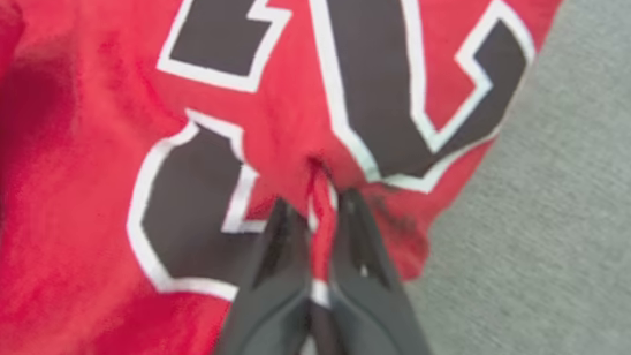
(1) I'm checking: the point at (223, 171) further than 5 cm from the camera? Return a boolean.
Solution: true
(2) If I drew a straight line from the point at (571, 204) to the point at (223, 171), how long would it be?
Solution: Estimated: 14.1 cm.
(3) Does the point at (575, 342) appear closer to the camera than the point at (191, 125) in this picture? Return a boolean.
Solution: false
(4) Any idea how far the point at (449, 340) is from the point at (579, 123)?
Solution: Straight line: 9.3 cm.
(5) distance from camera to the point at (449, 340)?
Solution: It's about 18.4 cm away.
